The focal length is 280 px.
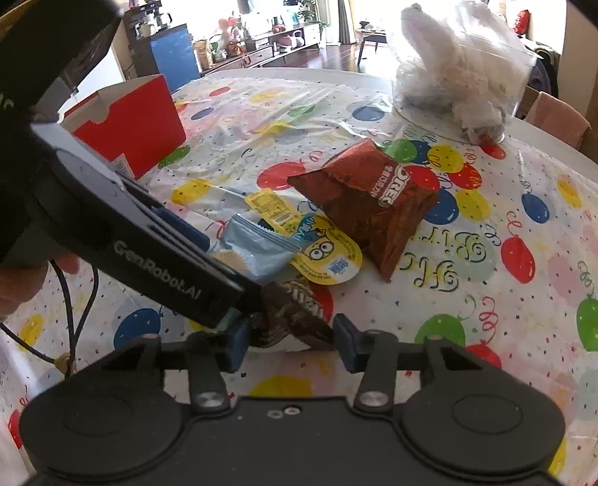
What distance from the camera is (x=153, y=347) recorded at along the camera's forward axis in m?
0.08

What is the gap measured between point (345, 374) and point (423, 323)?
60 mm

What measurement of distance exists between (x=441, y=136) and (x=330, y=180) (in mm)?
217

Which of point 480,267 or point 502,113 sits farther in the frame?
point 502,113

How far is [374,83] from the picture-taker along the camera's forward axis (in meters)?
0.42

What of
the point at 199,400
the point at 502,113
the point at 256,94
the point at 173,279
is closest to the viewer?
the point at 199,400

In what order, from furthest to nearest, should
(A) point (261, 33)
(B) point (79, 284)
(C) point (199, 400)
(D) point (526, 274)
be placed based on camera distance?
(A) point (261, 33), (B) point (79, 284), (D) point (526, 274), (C) point (199, 400)

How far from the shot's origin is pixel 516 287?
6.38 inches

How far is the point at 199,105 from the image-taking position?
44.2 cm

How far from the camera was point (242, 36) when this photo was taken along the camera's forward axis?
94.34 inches

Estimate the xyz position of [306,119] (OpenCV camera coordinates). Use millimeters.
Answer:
(19, -181, 341)

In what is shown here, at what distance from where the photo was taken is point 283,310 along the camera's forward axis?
12.6 cm

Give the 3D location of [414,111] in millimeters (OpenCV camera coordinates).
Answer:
(172, -203, 328)

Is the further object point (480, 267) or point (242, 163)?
point (242, 163)

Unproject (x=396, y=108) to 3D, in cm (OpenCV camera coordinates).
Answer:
(15.1, -21.2, 34.2)

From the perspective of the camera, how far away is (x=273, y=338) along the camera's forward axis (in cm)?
13.3

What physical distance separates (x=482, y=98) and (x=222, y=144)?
0.33 meters

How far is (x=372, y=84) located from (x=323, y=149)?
0.25 meters

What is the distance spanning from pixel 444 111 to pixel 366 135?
13.9cm

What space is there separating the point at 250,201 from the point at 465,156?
24.9cm

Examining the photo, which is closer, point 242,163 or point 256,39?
point 242,163

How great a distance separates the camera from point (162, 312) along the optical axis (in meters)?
0.19

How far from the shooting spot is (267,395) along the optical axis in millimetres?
148
